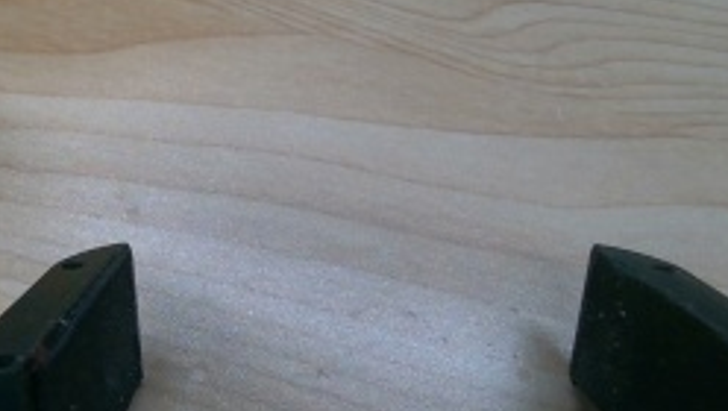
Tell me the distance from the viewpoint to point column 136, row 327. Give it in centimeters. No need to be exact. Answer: It's about 9 cm away.
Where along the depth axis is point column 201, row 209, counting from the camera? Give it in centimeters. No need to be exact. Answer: 12 cm from the camera.
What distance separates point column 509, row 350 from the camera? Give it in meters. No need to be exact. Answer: It's 0.11 m away.
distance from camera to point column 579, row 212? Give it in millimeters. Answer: Looks like 123 mm.
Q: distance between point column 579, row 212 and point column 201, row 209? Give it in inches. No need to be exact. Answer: It's about 3 in.
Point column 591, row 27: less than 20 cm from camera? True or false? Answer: True
